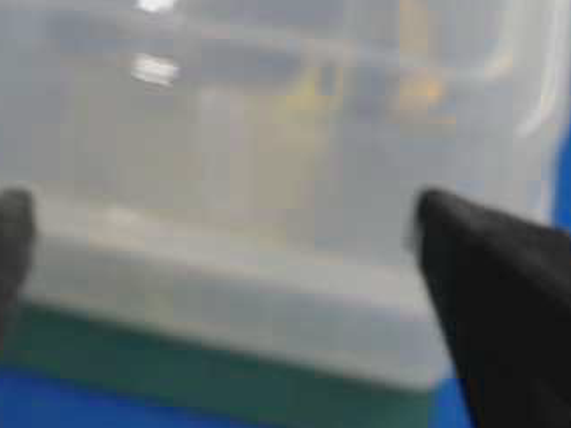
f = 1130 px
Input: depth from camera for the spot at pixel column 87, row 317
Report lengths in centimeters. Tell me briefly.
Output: Roughly 35.0 centimeters from the viewpoint.
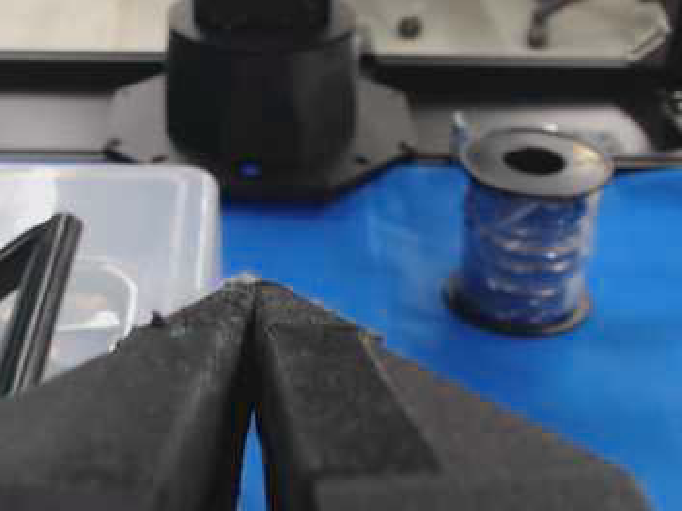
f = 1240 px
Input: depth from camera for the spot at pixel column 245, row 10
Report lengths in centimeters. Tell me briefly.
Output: Roughly 61.0 centimeters from the viewpoint.
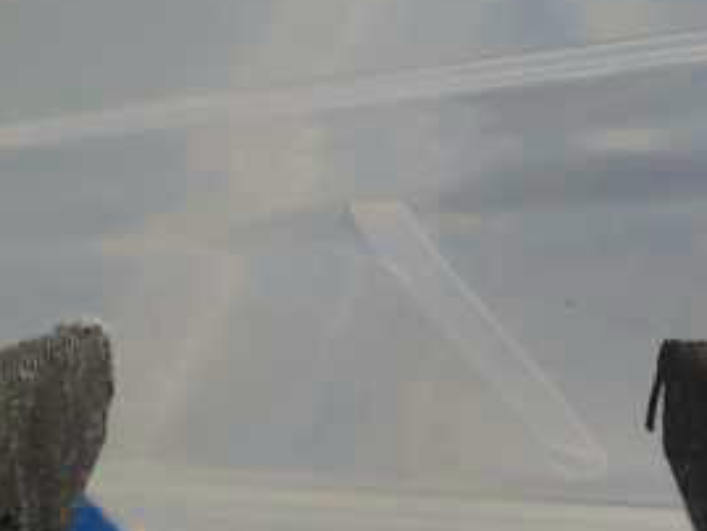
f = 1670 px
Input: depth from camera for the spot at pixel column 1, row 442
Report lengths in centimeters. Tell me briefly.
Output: Roughly 13.3 centimeters from the viewpoint.
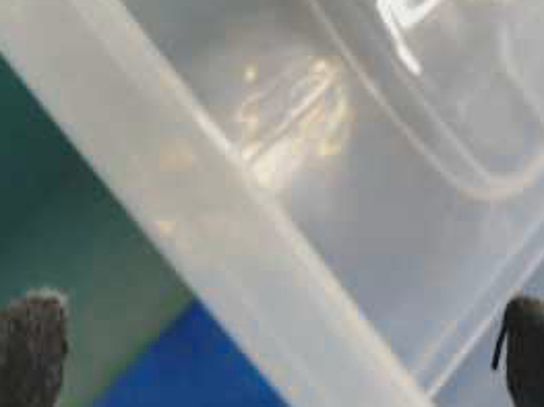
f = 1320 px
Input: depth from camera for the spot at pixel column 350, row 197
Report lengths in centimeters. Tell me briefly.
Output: Roughly 37.9 centimeters from the viewpoint.
